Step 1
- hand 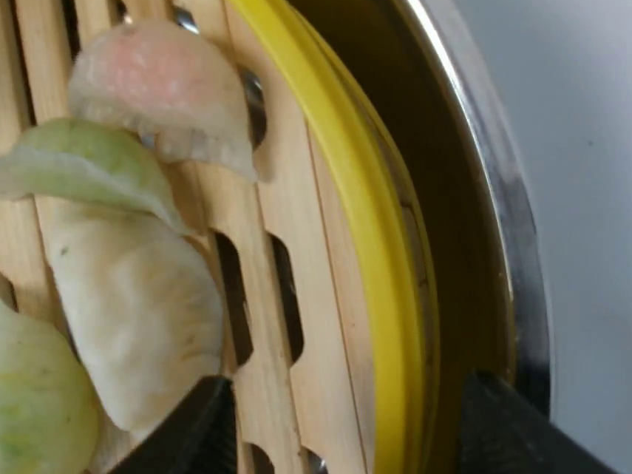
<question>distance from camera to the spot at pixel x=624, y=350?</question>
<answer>8.0 in.</answer>
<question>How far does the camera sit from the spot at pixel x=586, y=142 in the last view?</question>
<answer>8.0 in.</answer>
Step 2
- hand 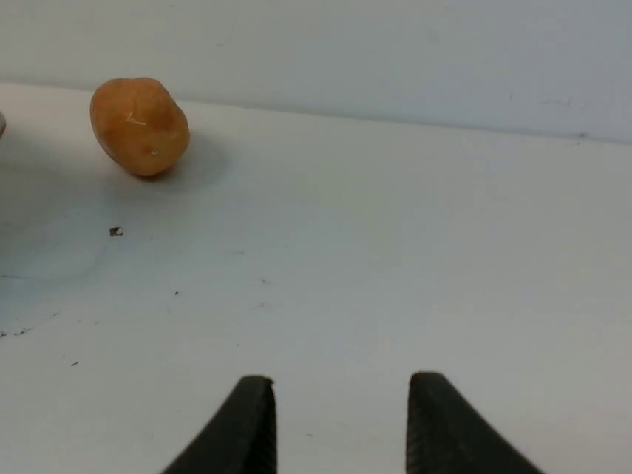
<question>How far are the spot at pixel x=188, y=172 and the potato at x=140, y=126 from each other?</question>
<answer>2.4 in.</answer>
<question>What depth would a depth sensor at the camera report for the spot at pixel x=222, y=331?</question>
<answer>13.8 in.</answer>
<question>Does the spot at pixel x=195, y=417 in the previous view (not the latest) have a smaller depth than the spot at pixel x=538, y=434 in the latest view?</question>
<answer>Yes.</answer>
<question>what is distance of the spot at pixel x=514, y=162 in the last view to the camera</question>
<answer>20.8 in.</answer>
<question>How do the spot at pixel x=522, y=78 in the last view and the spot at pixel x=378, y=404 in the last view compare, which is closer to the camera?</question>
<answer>The spot at pixel x=378, y=404 in the last view.</answer>
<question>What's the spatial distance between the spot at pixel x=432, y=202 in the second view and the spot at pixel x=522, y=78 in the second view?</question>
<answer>6.2 in.</answer>
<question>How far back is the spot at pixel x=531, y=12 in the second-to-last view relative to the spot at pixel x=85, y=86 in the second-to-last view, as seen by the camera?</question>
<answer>1.8 in.</answer>
